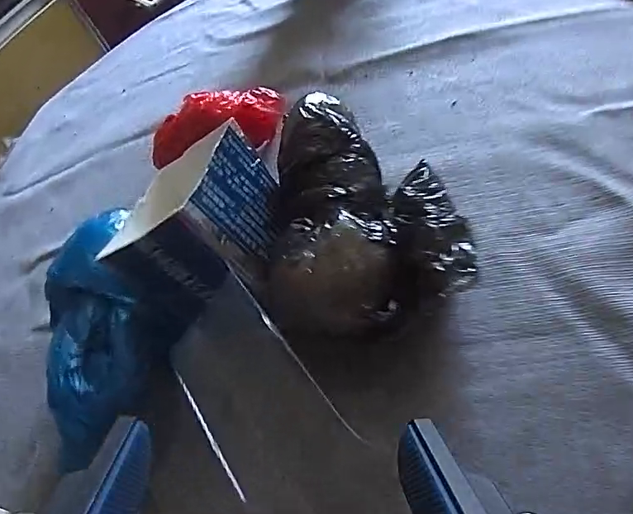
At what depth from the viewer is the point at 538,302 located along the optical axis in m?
0.186

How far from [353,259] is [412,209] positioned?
34mm

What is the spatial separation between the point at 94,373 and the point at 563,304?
185 millimetres

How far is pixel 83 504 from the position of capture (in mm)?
79

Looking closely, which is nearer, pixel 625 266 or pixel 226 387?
pixel 625 266

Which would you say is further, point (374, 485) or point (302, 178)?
point (302, 178)

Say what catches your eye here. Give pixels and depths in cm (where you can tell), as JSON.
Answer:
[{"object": "black bag", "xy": [344, 222], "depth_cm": 18.0}, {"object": "clear plastic tray", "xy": [261, 371]}, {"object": "blue plastic bag", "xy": [96, 321], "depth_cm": 19.4}, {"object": "red bag", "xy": [216, 119]}, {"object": "blue-and-white carton", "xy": [203, 214], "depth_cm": 18.6}]

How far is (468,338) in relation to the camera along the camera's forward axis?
188 millimetres

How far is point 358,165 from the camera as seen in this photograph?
0.658 feet

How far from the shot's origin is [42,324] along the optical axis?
0.291 meters

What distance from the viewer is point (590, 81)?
251 mm

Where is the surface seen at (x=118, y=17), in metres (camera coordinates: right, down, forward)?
(-0.328, -0.418, 0.757)

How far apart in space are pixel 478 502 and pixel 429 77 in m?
0.275

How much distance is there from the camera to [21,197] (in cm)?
42.9

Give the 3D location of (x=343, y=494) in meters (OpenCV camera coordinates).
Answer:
(0.011, 0.084, 0.166)

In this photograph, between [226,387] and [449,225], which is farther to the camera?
[226,387]

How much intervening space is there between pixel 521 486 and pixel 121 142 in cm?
39.2

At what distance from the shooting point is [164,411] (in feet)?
0.708
